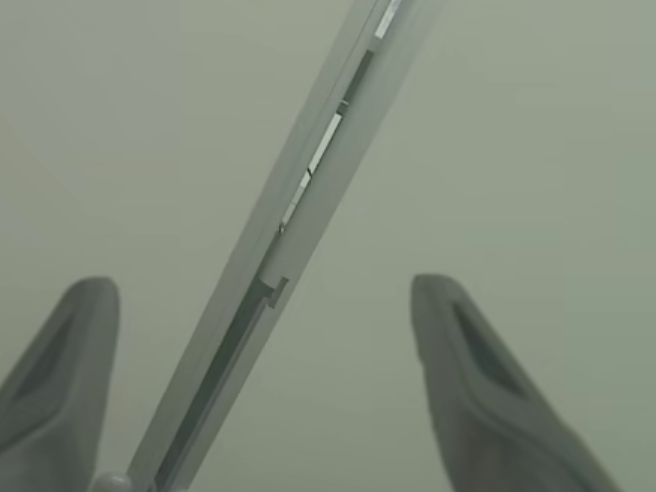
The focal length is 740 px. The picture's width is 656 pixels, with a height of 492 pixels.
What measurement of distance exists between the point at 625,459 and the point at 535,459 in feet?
2.900

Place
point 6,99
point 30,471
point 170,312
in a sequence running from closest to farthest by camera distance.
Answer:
point 30,471 → point 6,99 → point 170,312

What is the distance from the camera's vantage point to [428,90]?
2.380ft

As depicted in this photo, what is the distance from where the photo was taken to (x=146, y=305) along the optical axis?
28.10 inches

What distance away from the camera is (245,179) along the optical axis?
2.310ft

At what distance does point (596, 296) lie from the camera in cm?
81.3

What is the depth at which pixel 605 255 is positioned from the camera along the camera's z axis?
2.633 feet

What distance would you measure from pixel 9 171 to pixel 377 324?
0.391 meters

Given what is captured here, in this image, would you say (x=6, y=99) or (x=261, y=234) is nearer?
(x=6, y=99)

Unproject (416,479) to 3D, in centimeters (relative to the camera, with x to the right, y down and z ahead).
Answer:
(9.7, 25.8, 82.9)

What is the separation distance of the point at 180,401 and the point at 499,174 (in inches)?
15.64

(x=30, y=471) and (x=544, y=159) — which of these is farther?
(x=544, y=159)

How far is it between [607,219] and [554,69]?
0.169 metres

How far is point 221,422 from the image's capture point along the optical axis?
774 millimetres

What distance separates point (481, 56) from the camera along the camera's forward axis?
2.386 ft

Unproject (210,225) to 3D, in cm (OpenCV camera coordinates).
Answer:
(-11.3, -2.0, 70.9)

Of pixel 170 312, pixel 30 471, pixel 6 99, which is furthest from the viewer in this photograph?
pixel 170 312

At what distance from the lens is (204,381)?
763 mm

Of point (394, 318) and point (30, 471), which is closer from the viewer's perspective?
point (30, 471)

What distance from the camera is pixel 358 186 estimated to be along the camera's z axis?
2.415ft

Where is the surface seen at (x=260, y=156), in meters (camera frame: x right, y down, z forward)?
(-0.065, -0.085, 0.702)

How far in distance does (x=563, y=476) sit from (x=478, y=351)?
0.021 m

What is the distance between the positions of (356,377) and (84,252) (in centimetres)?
30.8
